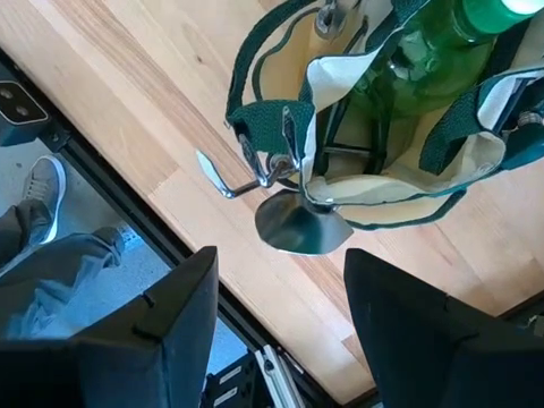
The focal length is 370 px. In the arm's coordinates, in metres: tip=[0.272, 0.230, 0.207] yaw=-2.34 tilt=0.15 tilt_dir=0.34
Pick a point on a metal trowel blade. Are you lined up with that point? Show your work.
Metal trowel blade: pixel (304, 221)
Going straight down, the gripper lands at: (294, 196)
Offset right in the picture: about 0.005 m
Offset up in the picture: about -0.010 m
Picture right, in the arm's axes = (cos(yaw), sin(yaw)) = (cos(-2.34), sin(-2.34)) = (-0.696, -0.718)
Picture up, in the arm's axes = (-sin(yaw), cos(yaw)) = (0.718, -0.696)
Move = offset right * picture right + offset up * picture up = 0.005 * (-0.696, -0.718) + (-0.010) * (0.718, -0.696) = (-0.011, 0.003) m
New position = tip + move = (0.272, 0.230) + (-0.011, 0.003) = (0.261, 0.233) m
Distance to move = sqrt((-0.011)^2 + 0.003^2) = 0.011 m
Lined up (within 0.02 m)? 0.011 < 0.02, so yes
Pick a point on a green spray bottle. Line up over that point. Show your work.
Green spray bottle: pixel (423, 68)
Going straight down, the gripper lands at: (294, 196)
Offset right in the picture: about 0.070 m
Offset up in the picture: about 0.063 m
Picture right, in the arm's axes = (cos(yaw), sin(yaw)) = (cos(-2.34), sin(-2.34)) = (-0.696, -0.718)
Picture up, in the arm's axes = (-sin(yaw), cos(yaw)) = (0.718, -0.696)
Move = offset right * picture right + offset up * picture up = 0.070 * (-0.696, -0.718) + 0.063 * (0.718, -0.696) = (-0.003, -0.094) m
New position = tip + move = (0.272, 0.230) + (-0.003, -0.094) = (0.269, 0.136) m
Distance to move = sqrt((-0.003)^2 + (-0.094)^2) = 0.094 m
Lined up before moving (within 0.02 m)? 0.094 >= 0.02, so no
